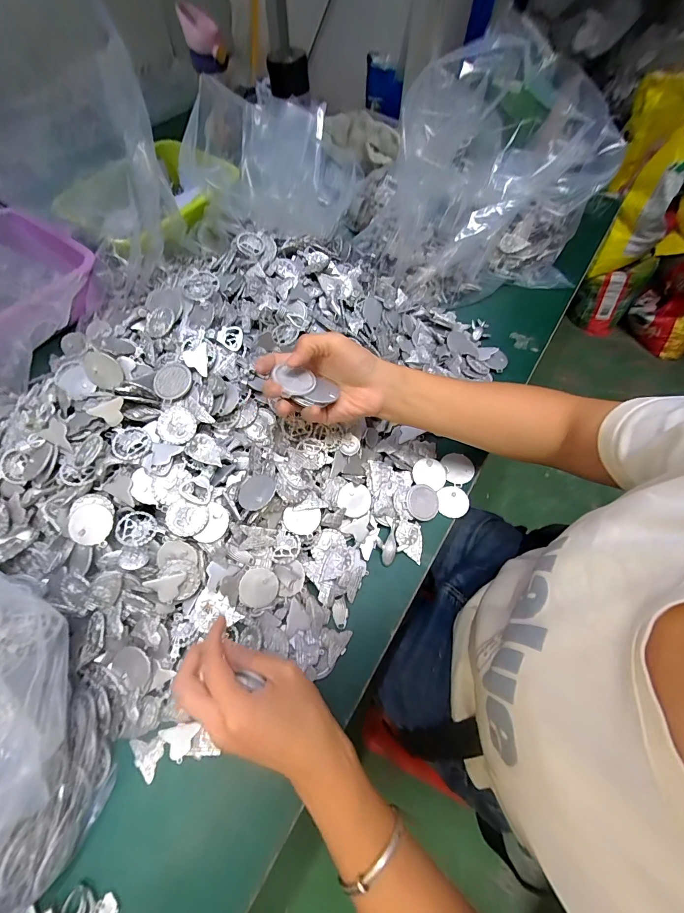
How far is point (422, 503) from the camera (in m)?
0.412
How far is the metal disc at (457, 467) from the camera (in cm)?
44.2
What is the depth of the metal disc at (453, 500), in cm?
42.1
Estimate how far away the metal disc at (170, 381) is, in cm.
37.4
